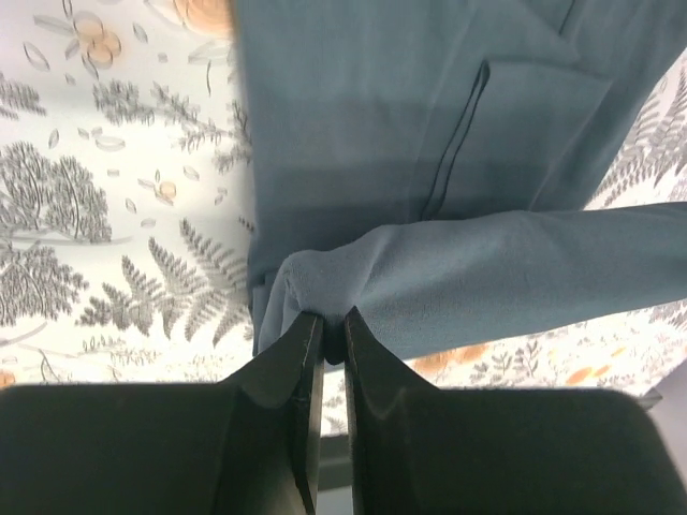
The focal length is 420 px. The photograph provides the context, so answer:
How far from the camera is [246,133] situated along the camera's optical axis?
0.198 m

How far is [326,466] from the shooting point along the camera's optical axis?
44.4cm

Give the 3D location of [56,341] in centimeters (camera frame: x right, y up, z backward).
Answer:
(-15.9, -4.6, -23.7)

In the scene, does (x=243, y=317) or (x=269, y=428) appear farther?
(x=243, y=317)

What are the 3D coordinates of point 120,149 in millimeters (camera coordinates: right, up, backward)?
(-95, 49, -184)

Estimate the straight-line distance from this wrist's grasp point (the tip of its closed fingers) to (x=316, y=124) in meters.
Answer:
0.092

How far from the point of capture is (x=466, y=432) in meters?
0.031

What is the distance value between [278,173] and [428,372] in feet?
0.874

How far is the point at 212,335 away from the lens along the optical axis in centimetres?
27.4

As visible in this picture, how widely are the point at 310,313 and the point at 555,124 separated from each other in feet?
0.635

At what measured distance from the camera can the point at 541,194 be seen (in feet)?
0.884

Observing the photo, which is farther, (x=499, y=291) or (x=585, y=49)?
(x=585, y=49)

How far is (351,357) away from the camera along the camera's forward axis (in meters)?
0.099

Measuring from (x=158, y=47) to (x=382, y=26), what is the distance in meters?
0.093

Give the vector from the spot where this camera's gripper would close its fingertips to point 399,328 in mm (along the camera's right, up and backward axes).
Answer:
(27, -9, -17)

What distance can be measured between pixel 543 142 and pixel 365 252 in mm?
149

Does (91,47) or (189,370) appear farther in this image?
(189,370)

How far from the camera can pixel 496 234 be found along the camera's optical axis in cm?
19.0

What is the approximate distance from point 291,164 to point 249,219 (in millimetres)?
44

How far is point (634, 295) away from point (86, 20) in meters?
0.265

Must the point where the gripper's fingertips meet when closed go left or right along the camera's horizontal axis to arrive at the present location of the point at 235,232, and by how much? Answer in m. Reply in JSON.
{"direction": "left", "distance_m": 0.053}

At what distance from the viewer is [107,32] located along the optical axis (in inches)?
6.17

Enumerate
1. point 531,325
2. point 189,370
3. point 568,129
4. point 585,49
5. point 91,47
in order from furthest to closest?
point 189,370, point 568,129, point 585,49, point 531,325, point 91,47

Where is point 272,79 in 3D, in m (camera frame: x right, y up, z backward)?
(-0.027, 0.078, -0.181)

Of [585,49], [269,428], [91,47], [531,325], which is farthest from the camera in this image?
[585,49]

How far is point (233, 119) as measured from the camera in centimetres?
19.2

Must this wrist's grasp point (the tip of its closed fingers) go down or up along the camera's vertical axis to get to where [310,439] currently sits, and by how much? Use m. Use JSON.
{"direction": "down", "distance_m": 0.023}
